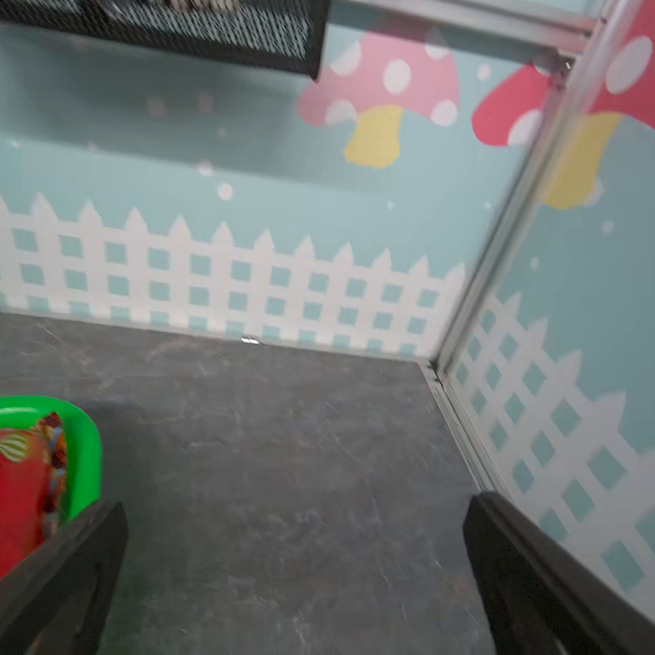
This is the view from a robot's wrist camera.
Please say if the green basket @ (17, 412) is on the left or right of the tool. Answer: left
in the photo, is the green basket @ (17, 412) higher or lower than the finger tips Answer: higher
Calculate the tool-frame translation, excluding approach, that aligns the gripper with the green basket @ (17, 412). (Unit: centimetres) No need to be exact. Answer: 23 centimetres to the left, then 11 centimetres down
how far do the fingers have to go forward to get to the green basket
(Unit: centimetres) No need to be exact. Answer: 17 centimetres
